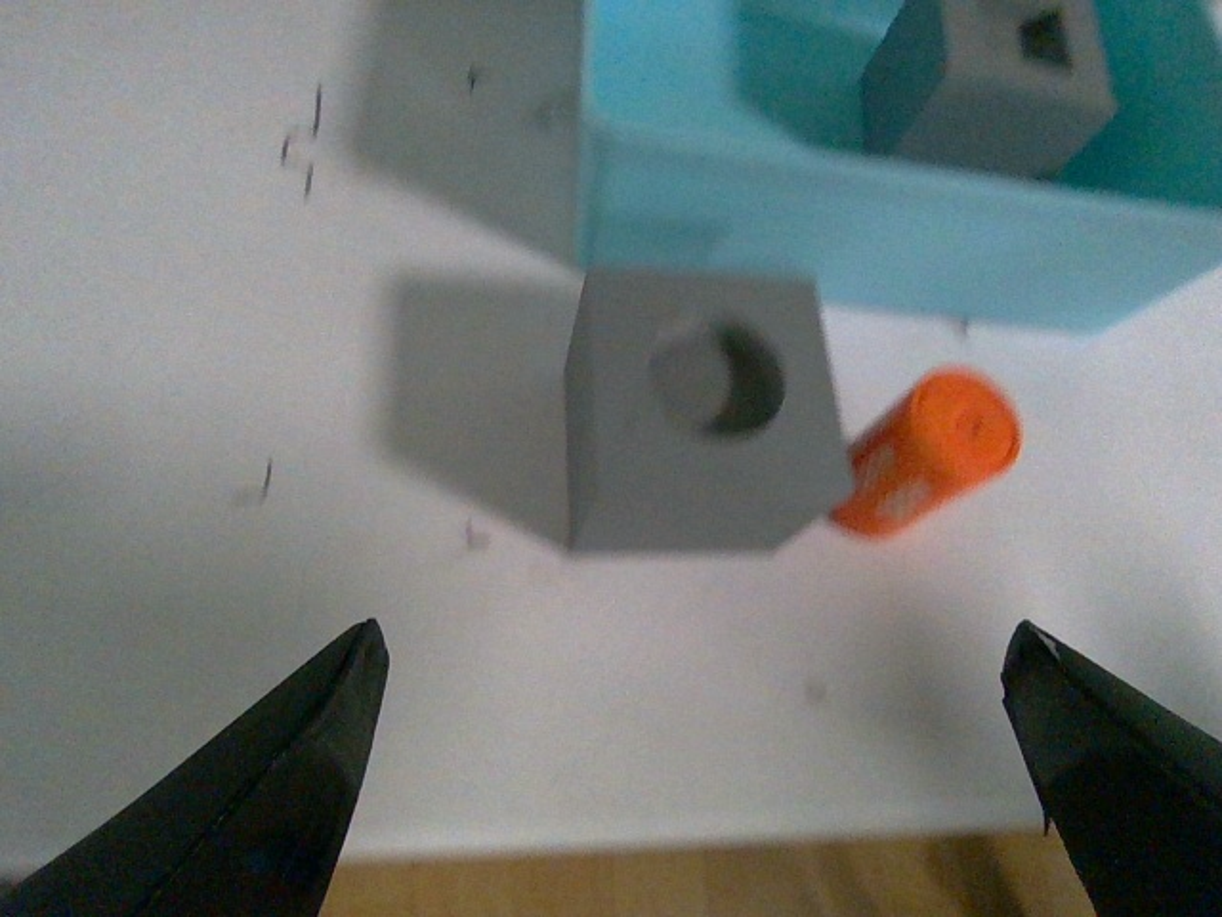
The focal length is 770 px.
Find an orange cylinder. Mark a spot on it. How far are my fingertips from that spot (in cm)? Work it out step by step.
Where the fingertips would meet: pixel (677, 630), depth ≈ 10.2 cm
Orange cylinder: pixel (951, 434), depth ≈ 27.7 cm
Ahead = object depth - fingertip depth = 27.7 - 10.2 = 17.5 cm
Right of the fingertips ≈ 11.6 cm
Down from the fingertips ≈ -3.4 cm
Total distance = √(ahead² + right² + down²) = √(17.5² + 11.6² + (-3.4)²) = 21.3 cm
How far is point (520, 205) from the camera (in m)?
0.385
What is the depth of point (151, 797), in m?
0.068
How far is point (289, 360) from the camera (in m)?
0.334
